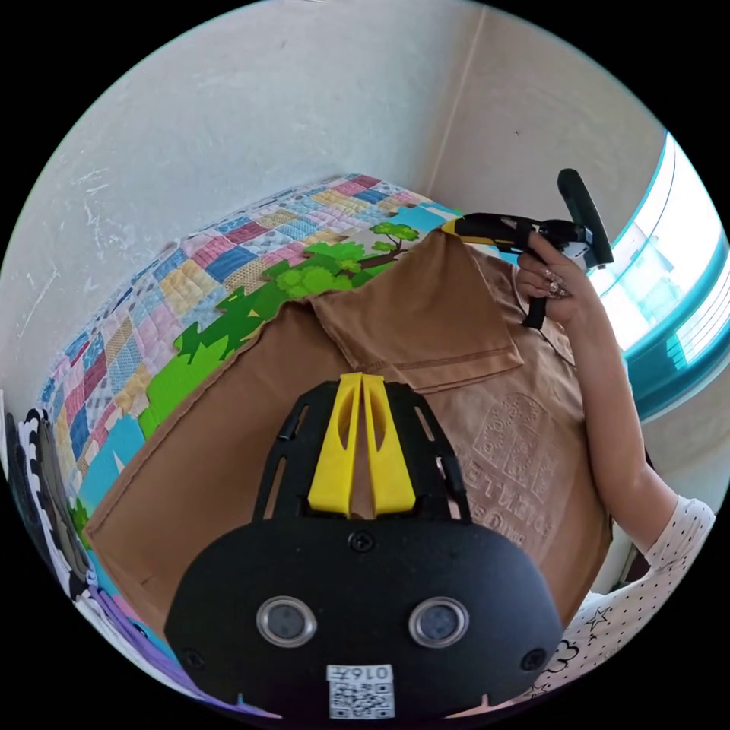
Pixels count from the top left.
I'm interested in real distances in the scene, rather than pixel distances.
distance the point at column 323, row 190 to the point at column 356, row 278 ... 40.4 centimeters
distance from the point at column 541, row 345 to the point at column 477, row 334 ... 11.8 centimeters
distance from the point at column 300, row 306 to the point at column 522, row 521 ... 34.1 centimeters
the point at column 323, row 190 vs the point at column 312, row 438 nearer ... the point at column 312, row 438
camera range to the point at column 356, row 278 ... 26.5 centimeters
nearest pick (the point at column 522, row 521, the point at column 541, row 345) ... the point at column 522, row 521
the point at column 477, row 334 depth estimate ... 23.9 centimeters
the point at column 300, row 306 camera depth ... 22.5 centimeters
